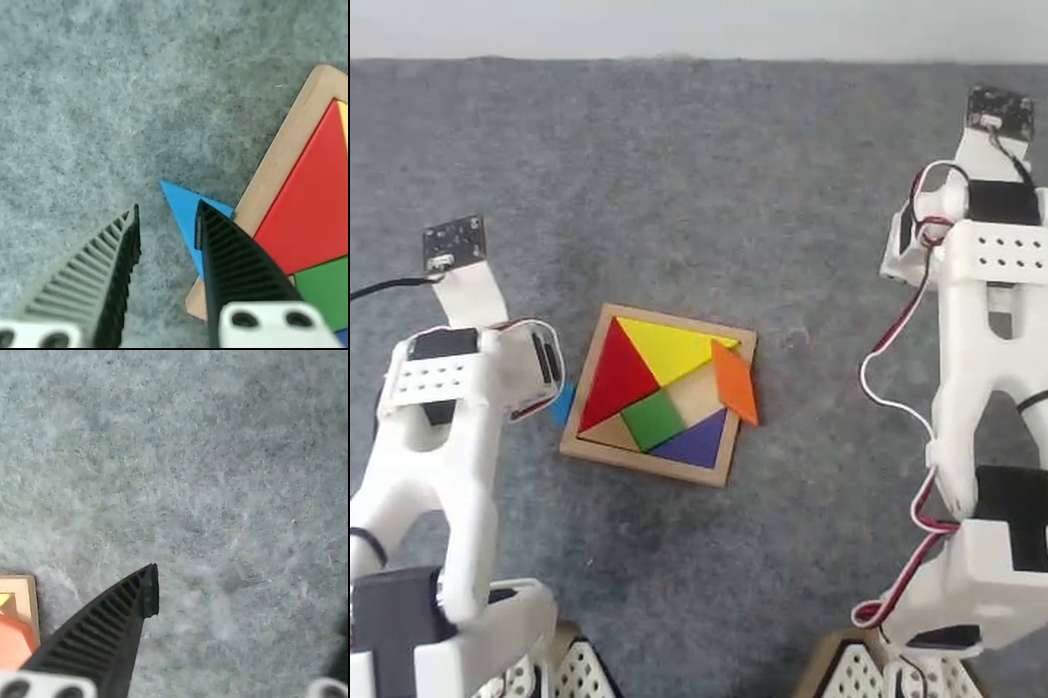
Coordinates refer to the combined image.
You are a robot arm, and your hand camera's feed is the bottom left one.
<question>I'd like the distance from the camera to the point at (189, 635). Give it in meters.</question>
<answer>0.216 m, roughly.</answer>
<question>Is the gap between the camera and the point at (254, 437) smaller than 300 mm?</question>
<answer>yes</answer>
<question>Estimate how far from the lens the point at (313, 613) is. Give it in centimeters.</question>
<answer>Depth: 20.4 cm.</answer>
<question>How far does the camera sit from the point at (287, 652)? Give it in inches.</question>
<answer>It's about 8.3 in away.</answer>
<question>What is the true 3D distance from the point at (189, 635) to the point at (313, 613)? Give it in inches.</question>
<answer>I'd say 3.2 in.</answer>
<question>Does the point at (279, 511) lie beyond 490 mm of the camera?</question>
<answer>no</answer>
